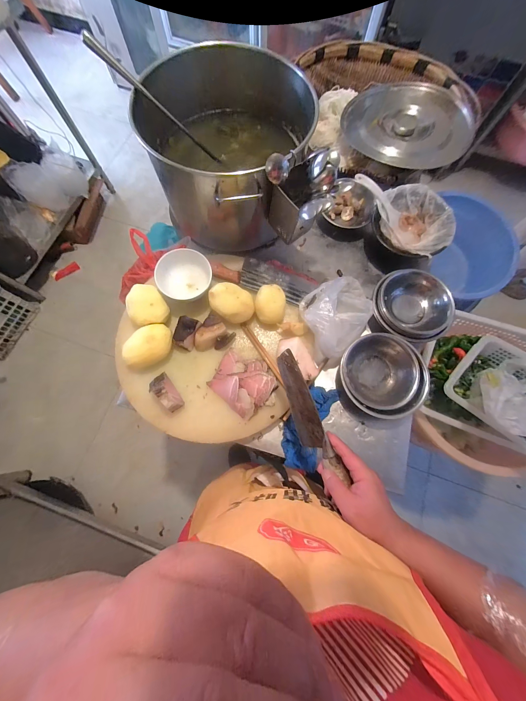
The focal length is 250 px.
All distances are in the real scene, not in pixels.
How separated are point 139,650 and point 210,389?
433mm

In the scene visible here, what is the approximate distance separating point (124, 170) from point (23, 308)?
1.156 meters

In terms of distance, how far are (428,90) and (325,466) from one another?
1011 millimetres

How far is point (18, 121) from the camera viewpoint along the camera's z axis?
1546 mm

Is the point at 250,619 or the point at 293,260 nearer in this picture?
the point at 250,619

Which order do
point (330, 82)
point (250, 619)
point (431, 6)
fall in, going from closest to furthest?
point (250, 619), point (330, 82), point (431, 6)

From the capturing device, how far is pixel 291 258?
63.4 cm

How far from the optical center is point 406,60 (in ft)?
2.561

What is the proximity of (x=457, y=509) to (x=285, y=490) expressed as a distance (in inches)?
55.07

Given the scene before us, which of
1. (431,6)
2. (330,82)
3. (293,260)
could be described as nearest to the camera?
(293,260)

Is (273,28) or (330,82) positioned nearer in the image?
(330,82)

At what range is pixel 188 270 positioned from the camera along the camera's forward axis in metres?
0.536

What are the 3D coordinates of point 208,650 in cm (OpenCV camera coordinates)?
(-1.5, 8.2, 6.9)

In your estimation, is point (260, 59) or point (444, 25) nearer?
point (260, 59)

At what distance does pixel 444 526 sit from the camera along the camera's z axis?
3.977 ft

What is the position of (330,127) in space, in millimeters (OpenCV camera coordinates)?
(206, -678, 759)

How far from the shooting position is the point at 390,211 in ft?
1.950

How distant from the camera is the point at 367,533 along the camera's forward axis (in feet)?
0.970

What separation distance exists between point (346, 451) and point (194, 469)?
1.025 m

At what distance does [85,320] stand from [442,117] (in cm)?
178.0

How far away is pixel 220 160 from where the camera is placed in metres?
0.572

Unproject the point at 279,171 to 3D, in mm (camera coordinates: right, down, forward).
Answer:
(28, -308, 430)

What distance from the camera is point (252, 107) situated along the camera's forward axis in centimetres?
57.8
